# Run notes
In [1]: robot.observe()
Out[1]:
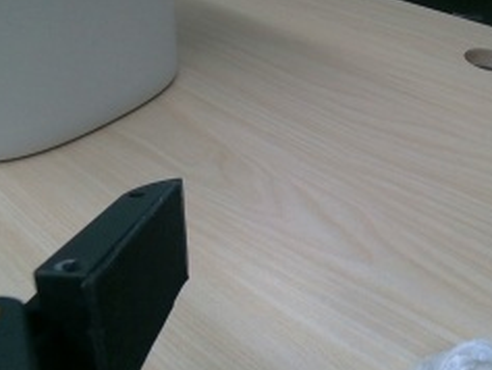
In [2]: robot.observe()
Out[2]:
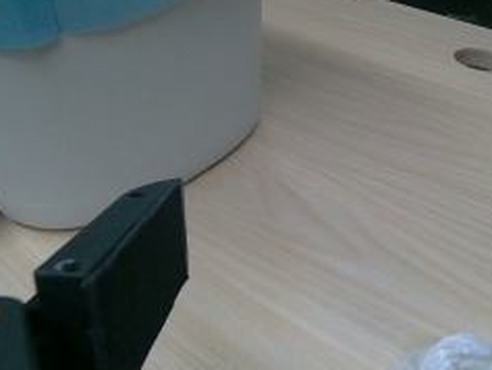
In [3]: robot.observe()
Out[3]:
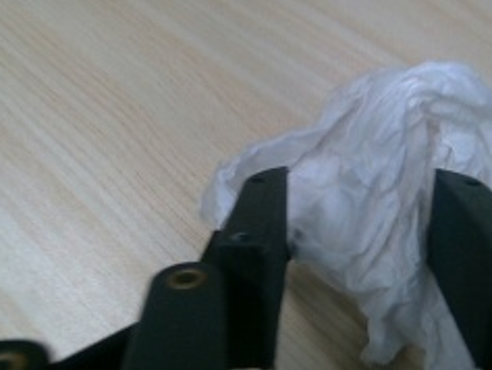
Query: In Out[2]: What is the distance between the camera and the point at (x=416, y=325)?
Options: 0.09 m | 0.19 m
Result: 0.19 m
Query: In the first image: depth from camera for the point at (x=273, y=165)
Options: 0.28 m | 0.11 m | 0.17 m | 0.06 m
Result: 0.28 m
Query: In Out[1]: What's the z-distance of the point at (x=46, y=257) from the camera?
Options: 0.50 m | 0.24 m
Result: 0.24 m
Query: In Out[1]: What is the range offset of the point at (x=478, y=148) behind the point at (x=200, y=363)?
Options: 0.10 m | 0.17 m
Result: 0.10 m
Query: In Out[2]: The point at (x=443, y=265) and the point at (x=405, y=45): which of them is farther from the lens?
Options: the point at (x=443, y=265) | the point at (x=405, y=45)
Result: the point at (x=405, y=45)
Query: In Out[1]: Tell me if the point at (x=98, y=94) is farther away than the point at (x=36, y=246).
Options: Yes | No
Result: Yes
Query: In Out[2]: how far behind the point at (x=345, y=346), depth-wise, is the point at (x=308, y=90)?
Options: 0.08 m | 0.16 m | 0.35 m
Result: 0.16 m
